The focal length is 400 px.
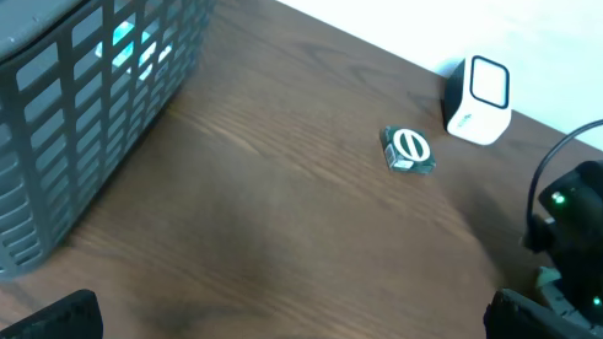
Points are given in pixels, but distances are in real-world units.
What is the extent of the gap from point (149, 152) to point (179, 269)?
5.52 inches

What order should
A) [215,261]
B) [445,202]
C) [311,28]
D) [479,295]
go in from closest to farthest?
[215,261]
[479,295]
[445,202]
[311,28]

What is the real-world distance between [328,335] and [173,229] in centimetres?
18.7

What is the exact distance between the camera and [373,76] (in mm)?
665

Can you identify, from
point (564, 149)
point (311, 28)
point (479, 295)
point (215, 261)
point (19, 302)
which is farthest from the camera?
point (564, 149)

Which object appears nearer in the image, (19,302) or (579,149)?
(19,302)

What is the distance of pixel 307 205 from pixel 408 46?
1.315ft

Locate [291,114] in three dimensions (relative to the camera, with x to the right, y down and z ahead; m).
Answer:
(-0.014, -0.075, 0.550)

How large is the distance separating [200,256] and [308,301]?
118 mm

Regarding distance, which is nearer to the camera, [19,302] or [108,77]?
[108,77]

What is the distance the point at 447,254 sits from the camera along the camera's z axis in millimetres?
501

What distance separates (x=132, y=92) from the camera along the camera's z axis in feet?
1.046

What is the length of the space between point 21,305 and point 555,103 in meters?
0.835

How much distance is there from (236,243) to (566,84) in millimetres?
640

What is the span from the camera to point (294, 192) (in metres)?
0.476

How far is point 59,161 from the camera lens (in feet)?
0.873

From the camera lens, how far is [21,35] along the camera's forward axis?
140mm

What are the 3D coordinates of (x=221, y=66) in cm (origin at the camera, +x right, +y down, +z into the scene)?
(-11.2, -14.4, 55.8)

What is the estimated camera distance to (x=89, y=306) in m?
0.092

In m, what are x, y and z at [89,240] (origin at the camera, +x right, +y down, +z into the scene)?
(-0.198, 0.066, 0.365)

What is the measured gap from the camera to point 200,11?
1.254 ft

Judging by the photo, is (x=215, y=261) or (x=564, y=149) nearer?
(x=215, y=261)

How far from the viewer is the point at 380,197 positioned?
20.38 inches
